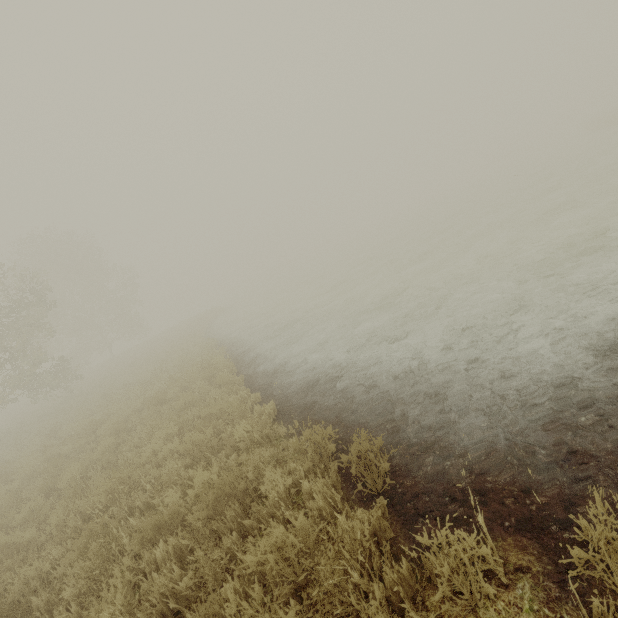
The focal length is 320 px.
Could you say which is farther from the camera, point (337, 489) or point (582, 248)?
point (582, 248)

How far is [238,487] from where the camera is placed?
409cm

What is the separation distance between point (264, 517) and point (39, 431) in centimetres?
1710

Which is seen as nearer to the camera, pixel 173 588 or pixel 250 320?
pixel 173 588

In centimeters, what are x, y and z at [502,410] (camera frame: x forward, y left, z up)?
(407, -243, -128)

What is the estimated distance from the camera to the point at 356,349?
8.16 meters

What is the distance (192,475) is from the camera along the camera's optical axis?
5187 millimetres

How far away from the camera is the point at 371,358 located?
285 inches

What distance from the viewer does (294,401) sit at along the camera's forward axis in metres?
6.86

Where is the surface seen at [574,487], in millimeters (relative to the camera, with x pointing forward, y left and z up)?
(2830, -2318, -1563)

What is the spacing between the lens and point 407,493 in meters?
3.50

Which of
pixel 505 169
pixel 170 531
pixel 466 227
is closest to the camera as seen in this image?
pixel 170 531

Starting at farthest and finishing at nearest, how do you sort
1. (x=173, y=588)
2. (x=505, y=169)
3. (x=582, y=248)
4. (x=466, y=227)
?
(x=505, y=169), (x=466, y=227), (x=582, y=248), (x=173, y=588)

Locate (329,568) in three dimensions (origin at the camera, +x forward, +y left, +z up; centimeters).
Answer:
(238, -15, -193)

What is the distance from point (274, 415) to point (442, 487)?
3.72 meters

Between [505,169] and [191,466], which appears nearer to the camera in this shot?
[191,466]

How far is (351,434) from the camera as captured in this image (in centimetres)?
491

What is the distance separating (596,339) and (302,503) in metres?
4.62

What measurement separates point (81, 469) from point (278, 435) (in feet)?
17.7

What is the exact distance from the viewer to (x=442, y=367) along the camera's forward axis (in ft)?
18.4
